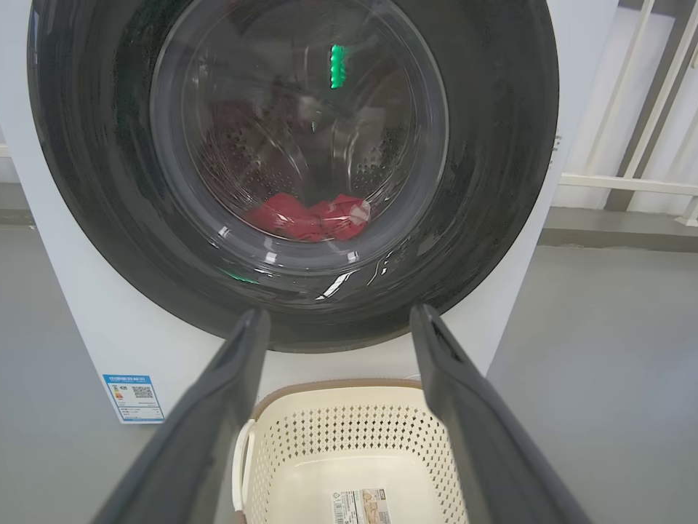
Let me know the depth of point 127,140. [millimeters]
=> Approximately 322 millimeters.
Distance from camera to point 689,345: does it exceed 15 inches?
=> Yes.
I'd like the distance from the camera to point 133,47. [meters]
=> Approximately 0.283 meters.
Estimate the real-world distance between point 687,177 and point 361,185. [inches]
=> Approximately 52.6 inches.
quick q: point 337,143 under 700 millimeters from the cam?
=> Yes.
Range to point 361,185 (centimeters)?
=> Approximately 42.4 centimeters.
